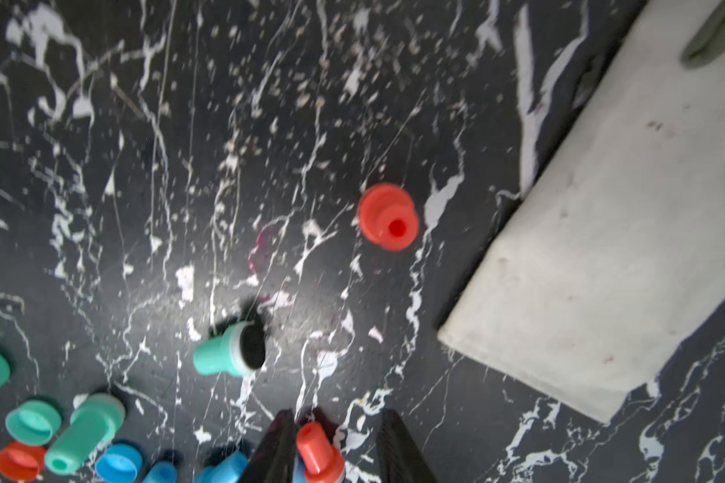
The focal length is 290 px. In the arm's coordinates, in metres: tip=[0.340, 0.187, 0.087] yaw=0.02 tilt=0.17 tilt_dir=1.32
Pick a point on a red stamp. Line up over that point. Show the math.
Red stamp: pixel (318, 454)
Going straight down, the gripper lands at: (335, 312)
Gap right in the image ≈ -0.011 m
Gap up in the image ≈ -0.082 m
Image right, in the arm's axes = (cos(yaw), sin(yaw)) = (cos(0.02), sin(0.02)) = (1.000, 0.020)
Image up, in the arm's axes = (-sin(yaw), cos(yaw)) = (-0.020, 1.000)
Move = gap right · image right + gap up · image up = -0.011 · (1.000, 0.020) + (-0.082) · (-0.020, 1.000) = (-0.009, -0.082) m
Target = tip + move = (0.340, 0.187) + (-0.009, -0.082) = (0.331, 0.105) m
Length of the move = √((-0.009)² + (-0.082)²) = 0.082 m
Lined up before the move (within 0.02 m)? 0.082 ≥ 0.02, so no
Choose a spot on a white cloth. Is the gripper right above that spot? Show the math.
White cloth: pixel (609, 244)
Going straight down, the gripper lands at: (335, 312)
Gap right in the image ≈ 0.144 m
Gap up in the image ≈ 0.040 m
Image right, in the arm's axes = (cos(yaw), sin(yaw)) = (cos(0.02), sin(0.02)) = (1.000, 0.020)
Image up, in the arm's axes = (-sin(yaw), cos(yaw)) = (-0.020, 1.000)
Move = gap right · image right + gap up · image up = 0.144 · (1.000, 0.020) + 0.040 · (-0.020, 1.000) = (0.143, 0.043) m
Target = tip + move = (0.340, 0.187) + (0.143, 0.043) = (0.483, 0.230) m
Length of the move = √(0.143² + 0.043²) = 0.149 m
Lined up (within 0.02 m)? 0.149 ≥ 0.02, so no
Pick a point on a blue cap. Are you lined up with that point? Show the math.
Blue cap: pixel (117, 463)
Going straight down, the gripper lands at: (335, 312)
Gap right in the image ≈ -0.148 m
Gap up in the image ≈ -0.105 m
Image right, in the arm's axes = (cos(yaw), sin(yaw)) = (cos(0.02), sin(0.02)) = (1.000, 0.020)
Image up, in the arm's axes = (-sin(yaw), cos(yaw)) = (-0.020, 1.000)
Move = gap right · image right + gap up · image up = -0.148 · (1.000, 0.020) + (-0.105) · (-0.020, 1.000) = (-0.146, -0.108) m
Target = tip + move = (0.340, 0.187) + (-0.146, -0.108) = (0.194, 0.079) m
Length of the move = √((-0.146)² + (-0.108)²) = 0.182 m
Lined up (within 0.02 m)? 0.182 ≥ 0.02, so no
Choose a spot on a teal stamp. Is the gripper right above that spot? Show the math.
Teal stamp: pixel (228, 349)
Going straight down, the gripper lands at: (335, 312)
Gap right in the image ≈ -0.054 m
Gap up in the image ≈ -0.006 m
Image right, in the arm's axes = (cos(yaw), sin(yaw)) = (cos(0.02), sin(0.02)) = (1.000, 0.020)
Image up, in the arm's axes = (-sin(yaw), cos(yaw)) = (-0.020, 1.000)
Move = gap right · image right + gap up · image up = -0.054 · (1.000, 0.020) + (-0.006) · (-0.020, 1.000) = (-0.054, -0.007) m
Target = tip + move = (0.340, 0.187) + (-0.054, -0.007) = (0.286, 0.180) m
Length of the move = √((-0.054)² + (-0.007)²) = 0.054 m
Lined up (within 0.02 m)? 0.054 ≥ 0.02, so no
